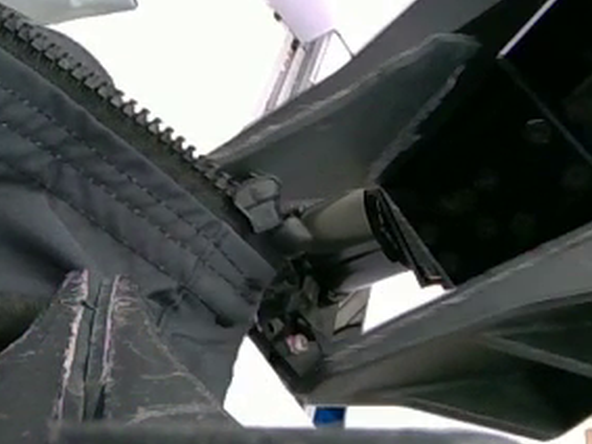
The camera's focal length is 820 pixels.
Of the spot at pixel x=212, y=80 and the spot at pixel x=415, y=132, which is a longer way from the camera?
the spot at pixel x=212, y=80

Please tell me the depth of the spot at pixel x=32, y=348 as seen from the camera.
102 millimeters

Of the two, the spot at pixel x=471, y=401 and the spot at pixel x=183, y=277, which one is farther back?
the spot at pixel x=471, y=401

Judge whether the spot at pixel x=524, y=415 lies more than 100 millimeters away from the camera.
yes

Given 100 millimeters, is the spot at pixel x=80, y=112 nearer the camera than that?
no

What's the as-the-crow-flies distance from the spot at pixel x=32, y=348 to the spot at pixel x=524, y=415?
137 millimeters

How far is the spot at pixel x=415, y=132 located from the spot at pixel x=80, y=112?
97 millimeters

